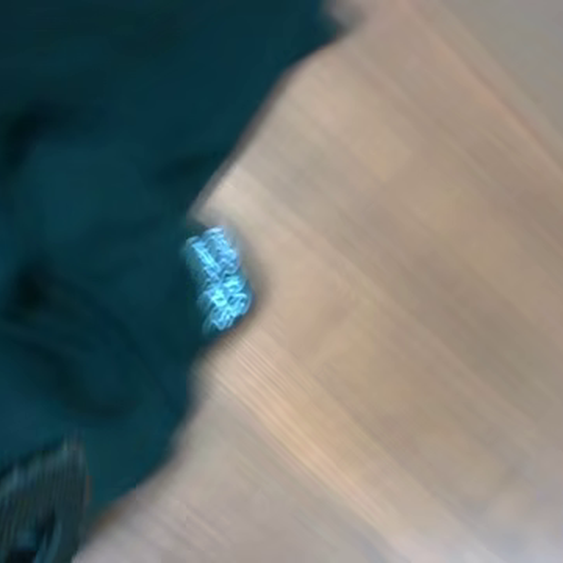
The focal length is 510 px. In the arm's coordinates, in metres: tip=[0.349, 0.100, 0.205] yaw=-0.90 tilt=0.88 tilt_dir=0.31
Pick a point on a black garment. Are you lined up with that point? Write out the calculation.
Black garment: pixel (43, 116)
Spot straight below the gripper: (181, 463)
Gap right in the image ≈ -0.096 m
Gap up in the image ≈ 0.175 m
Image right, in the arm's axes = (cos(yaw), sin(yaw)) = (cos(-0.90), sin(-0.90)) = (0.622, -0.783)
Image up, in the arm's axes = (-sin(yaw), cos(yaw)) = (0.783, 0.622)
Move = gap right × image right + gap up × image up = -0.096 × (0.622, -0.783) + 0.175 × (0.783, 0.622) = (0.077, 0.184) m
New position = tip + move = (0.349, 0.100) + (0.077, 0.184) = (0.426, 0.284) m
Length of the move = √(0.077² + 0.184²) = 0.199 m
Lined up (within 0.02 m)? 0.199 ≥ 0.02, so no
